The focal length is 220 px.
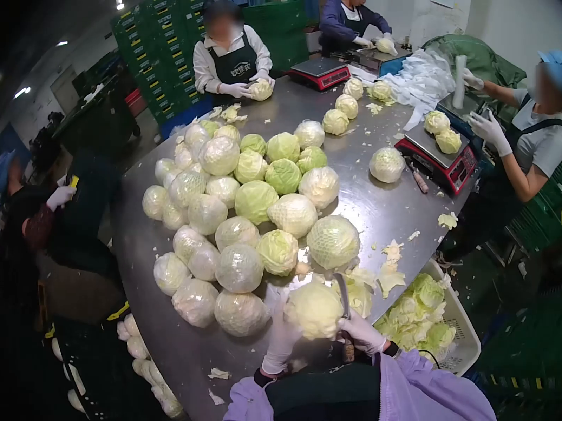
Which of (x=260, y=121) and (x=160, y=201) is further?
(x=260, y=121)

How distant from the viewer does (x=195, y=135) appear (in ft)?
2.619

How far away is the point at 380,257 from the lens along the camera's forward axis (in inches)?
23.30

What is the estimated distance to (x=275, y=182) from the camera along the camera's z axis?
2.245 feet

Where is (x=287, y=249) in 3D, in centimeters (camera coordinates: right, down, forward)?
(1.6, 10.0, 54.4)

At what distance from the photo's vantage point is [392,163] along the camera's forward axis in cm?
63.6

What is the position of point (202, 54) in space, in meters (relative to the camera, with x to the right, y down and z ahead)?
(-0.481, -0.882, 0.938)

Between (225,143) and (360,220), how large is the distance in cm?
50.0

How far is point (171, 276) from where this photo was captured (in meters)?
0.558

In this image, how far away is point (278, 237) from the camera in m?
0.557

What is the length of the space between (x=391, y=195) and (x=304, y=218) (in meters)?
0.351

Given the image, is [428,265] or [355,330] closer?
[355,330]

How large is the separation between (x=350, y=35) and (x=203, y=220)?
4.592ft

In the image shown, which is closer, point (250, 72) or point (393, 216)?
point (393, 216)

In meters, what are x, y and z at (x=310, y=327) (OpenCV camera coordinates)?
(0.048, 0.205, 0.337)

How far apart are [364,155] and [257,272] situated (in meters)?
0.607

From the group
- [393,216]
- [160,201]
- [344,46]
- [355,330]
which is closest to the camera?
[355,330]

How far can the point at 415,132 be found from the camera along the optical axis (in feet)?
2.308

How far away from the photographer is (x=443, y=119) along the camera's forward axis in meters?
0.601

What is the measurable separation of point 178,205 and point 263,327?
44.6 centimetres

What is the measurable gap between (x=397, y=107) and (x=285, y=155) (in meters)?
0.771

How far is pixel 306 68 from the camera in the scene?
106.6cm

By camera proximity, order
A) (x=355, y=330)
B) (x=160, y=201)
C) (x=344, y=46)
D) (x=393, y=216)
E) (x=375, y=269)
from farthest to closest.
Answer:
(x=344, y=46) → (x=160, y=201) → (x=393, y=216) → (x=375, y=269) → (x=355, y=330)
